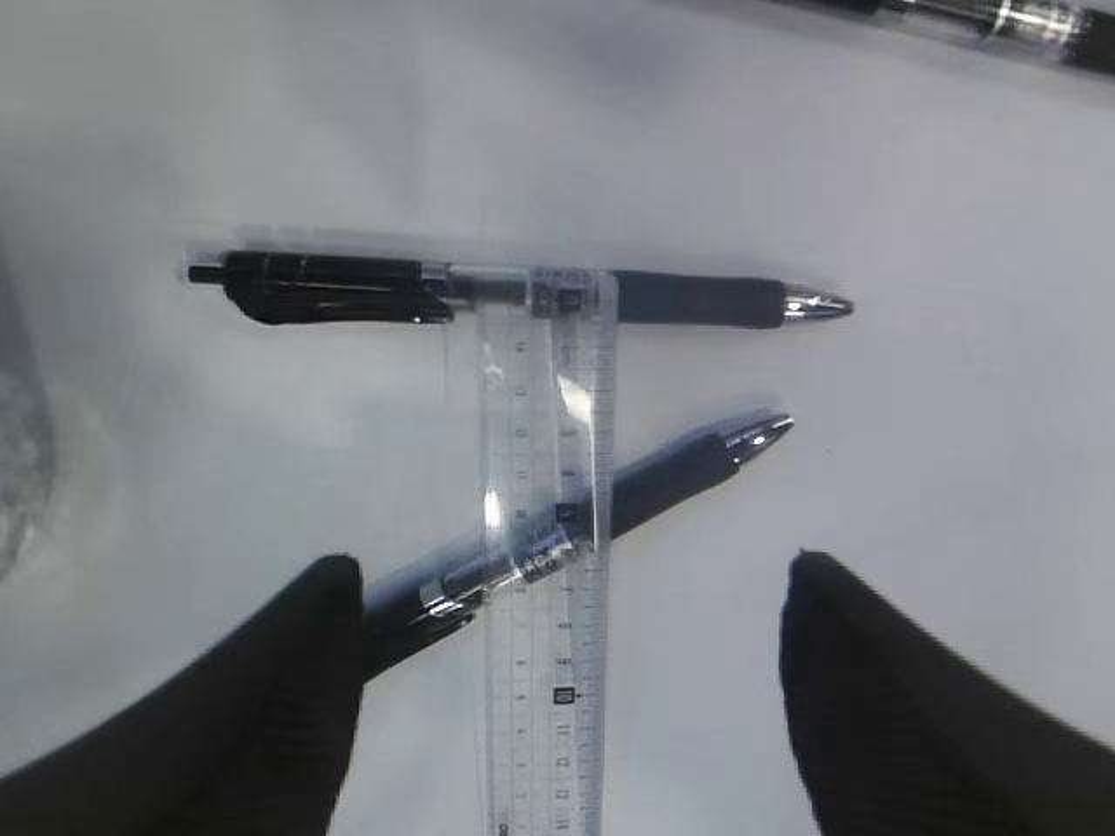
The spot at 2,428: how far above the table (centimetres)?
0.0

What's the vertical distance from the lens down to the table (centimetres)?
19.8

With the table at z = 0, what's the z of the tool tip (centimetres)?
8.7

